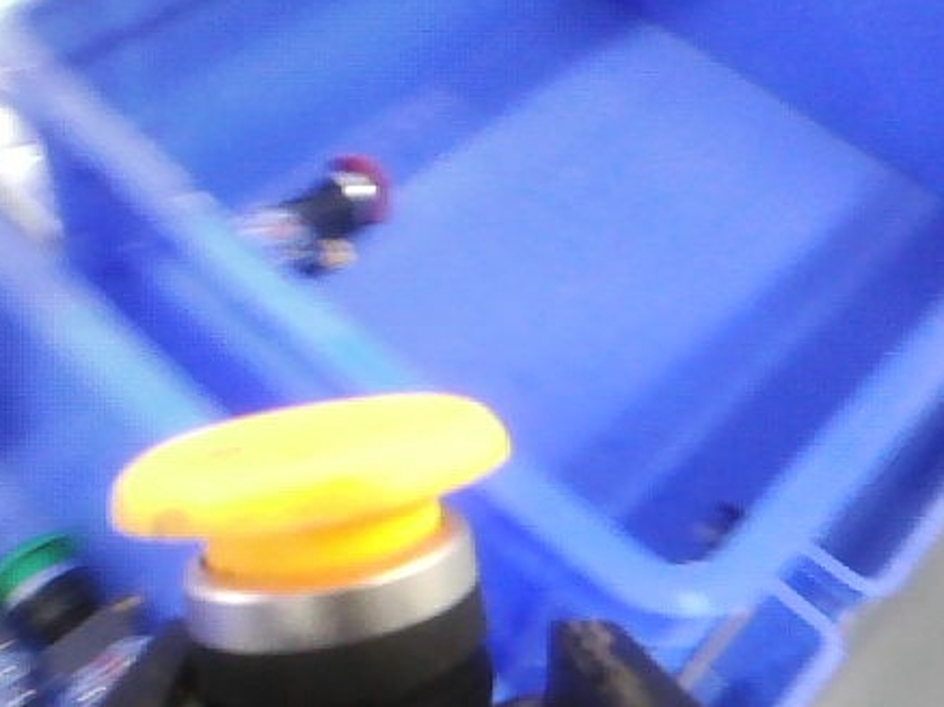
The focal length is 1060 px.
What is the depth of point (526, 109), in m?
0.606
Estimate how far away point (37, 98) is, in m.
0.345
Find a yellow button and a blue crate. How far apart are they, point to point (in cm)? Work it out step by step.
Yellow button: pixel (318, 494), depth ≈ 8.0 cm
Blue crate: pixel (720, 228), depth ≈ 57.0 cm
Gap across the image ≈ 22.2 cm
Depth gap = 57.0 − 8.0 = 49.0 cm
Total distance = √(gap across the image² + depth gap²) = √(22.2² + 49.0²) = 53.8 cm
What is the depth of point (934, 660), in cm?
124.8
